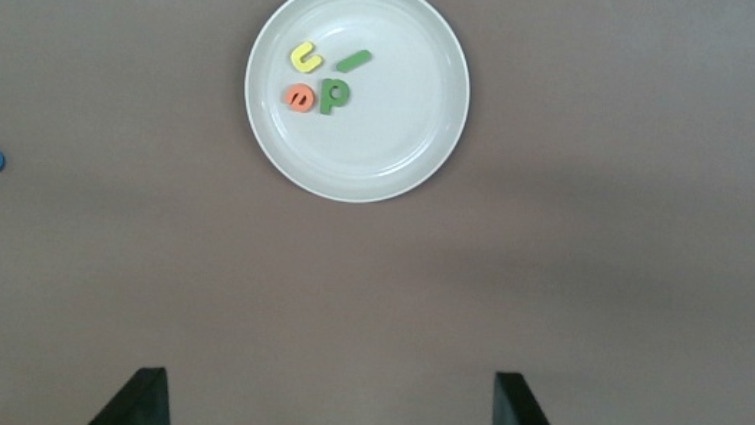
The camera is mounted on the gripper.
Input: Give me the side offset to the beige plate @ (391, 153), measured from the fingertips. Use m.
Output: 0.032 meters to the right
Input: Quick check: fingertips to the beige plate @ (391, 153), along the approach axis, how far, in m?
Output: 0.369 meters
